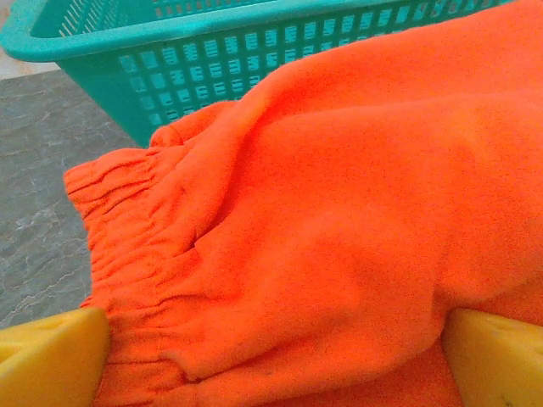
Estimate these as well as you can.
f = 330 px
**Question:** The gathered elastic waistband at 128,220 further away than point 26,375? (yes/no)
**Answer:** Yes

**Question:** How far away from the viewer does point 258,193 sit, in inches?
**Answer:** 3.6 inches

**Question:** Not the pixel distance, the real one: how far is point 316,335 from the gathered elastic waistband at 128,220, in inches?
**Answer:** 2.4 inches

